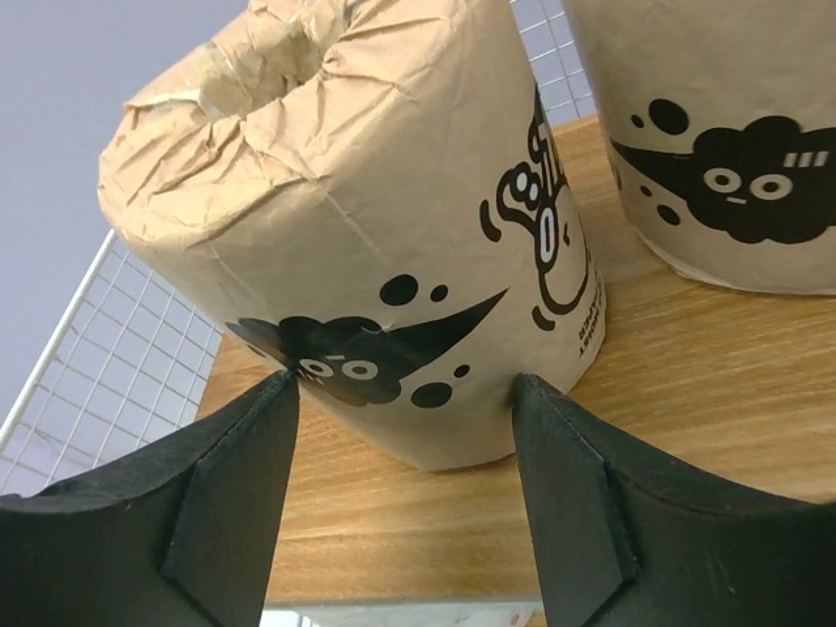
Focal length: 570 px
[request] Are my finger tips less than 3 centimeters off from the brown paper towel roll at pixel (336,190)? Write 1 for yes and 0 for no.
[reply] 0
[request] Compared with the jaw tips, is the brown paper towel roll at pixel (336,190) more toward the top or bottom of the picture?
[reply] top
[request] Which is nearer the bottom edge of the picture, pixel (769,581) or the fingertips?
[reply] pixel (769,581)
